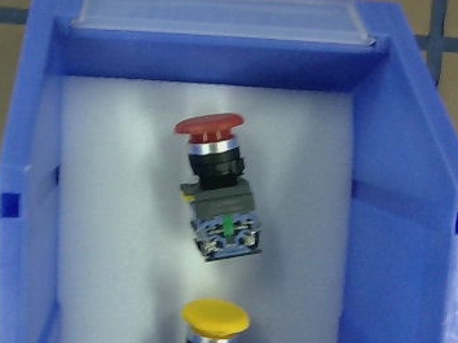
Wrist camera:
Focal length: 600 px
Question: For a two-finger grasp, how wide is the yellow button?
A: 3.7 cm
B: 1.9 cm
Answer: A

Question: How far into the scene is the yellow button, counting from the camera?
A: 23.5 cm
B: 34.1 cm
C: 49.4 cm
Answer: B

